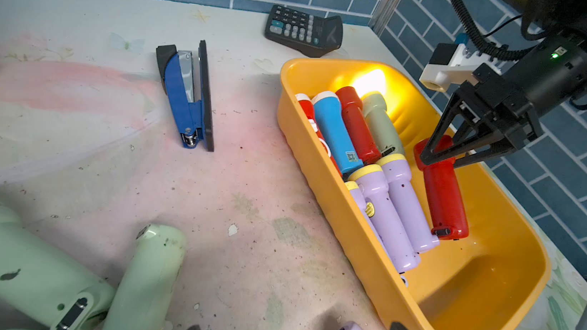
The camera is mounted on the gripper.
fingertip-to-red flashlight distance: 270 mm.
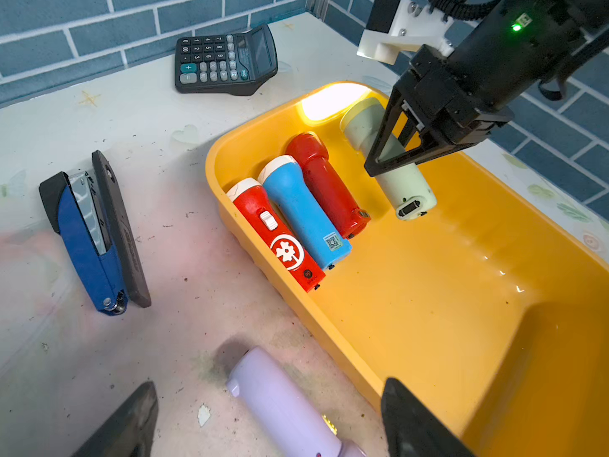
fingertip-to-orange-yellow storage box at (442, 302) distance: 264 mm.
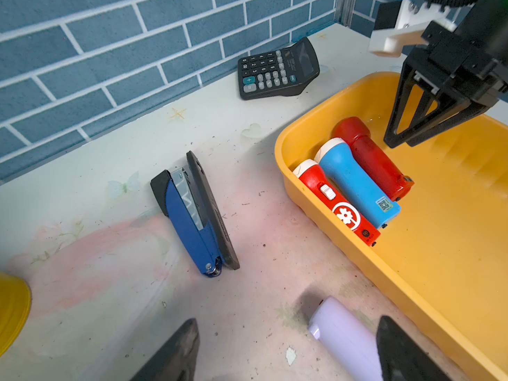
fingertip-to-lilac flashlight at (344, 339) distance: 130 mm.
